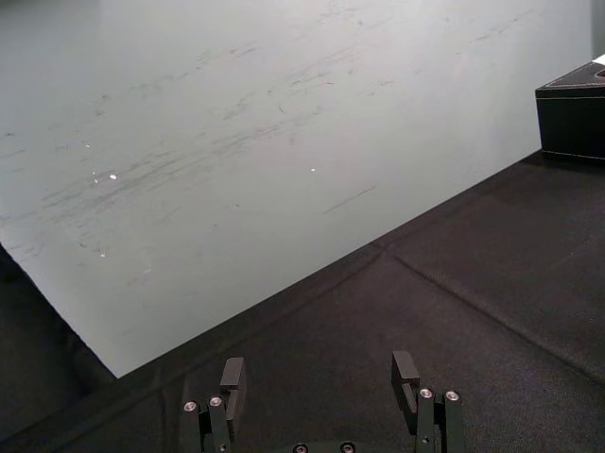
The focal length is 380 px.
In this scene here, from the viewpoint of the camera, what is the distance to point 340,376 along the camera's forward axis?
38.7cm

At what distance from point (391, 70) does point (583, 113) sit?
33.0cm

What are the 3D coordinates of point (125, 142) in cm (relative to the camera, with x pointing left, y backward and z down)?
(29.2, -60.3, -13.7)

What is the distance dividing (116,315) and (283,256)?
32.0 cm

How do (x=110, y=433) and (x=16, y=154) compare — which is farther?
(x=16, y=154)

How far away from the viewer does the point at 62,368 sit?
1.991ft

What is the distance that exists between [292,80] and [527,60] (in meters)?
0.529

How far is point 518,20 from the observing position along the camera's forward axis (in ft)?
2.474

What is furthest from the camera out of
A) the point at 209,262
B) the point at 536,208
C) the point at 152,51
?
the point at 209,262

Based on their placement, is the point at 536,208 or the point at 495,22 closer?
the point at 536,208

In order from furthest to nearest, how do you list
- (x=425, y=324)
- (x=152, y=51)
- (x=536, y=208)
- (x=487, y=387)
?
(x=152, y=51) > (x=536, y=208) > (x=425, y=324) > (x=487, y=387)

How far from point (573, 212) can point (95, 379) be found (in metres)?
0.752

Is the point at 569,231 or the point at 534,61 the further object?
the point at 534,61

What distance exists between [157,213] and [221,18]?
13.22 inches

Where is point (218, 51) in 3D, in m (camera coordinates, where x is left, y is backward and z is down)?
(0.140, -0.602, -0.283)

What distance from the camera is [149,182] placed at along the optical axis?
2.051 feet

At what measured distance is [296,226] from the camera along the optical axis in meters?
0.726

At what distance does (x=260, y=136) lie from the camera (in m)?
0.654

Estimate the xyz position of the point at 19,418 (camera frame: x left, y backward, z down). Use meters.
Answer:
(0.435, -0.565, 0.292)

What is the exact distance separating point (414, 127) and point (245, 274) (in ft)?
1.453

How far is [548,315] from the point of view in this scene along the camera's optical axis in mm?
320

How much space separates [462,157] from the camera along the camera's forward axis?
816mm

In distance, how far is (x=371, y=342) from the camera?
411 mm
